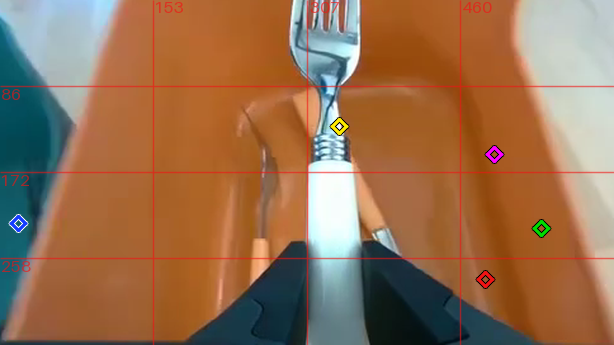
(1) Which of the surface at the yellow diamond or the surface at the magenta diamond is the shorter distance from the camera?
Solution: the surface at the yellow diamond
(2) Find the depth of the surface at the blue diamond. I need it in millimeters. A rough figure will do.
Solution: 272 millimeters
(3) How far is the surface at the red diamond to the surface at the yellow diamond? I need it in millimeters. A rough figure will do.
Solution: 142 millimeters
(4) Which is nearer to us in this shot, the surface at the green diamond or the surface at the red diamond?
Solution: the surface at the green diamond
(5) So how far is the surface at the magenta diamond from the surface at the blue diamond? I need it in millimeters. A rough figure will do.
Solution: 306 millimeters
